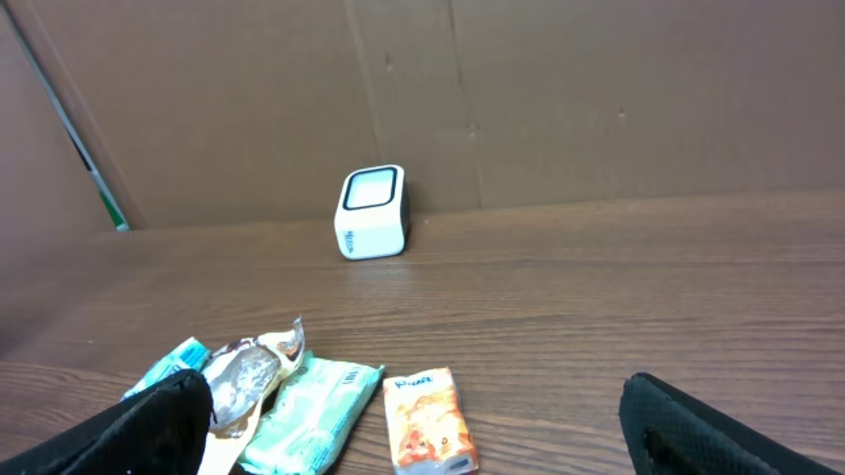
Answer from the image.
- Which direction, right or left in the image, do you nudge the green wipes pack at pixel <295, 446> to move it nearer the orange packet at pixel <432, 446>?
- Right.
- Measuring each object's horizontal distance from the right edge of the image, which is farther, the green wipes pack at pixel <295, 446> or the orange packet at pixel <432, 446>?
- The green wipes pack.
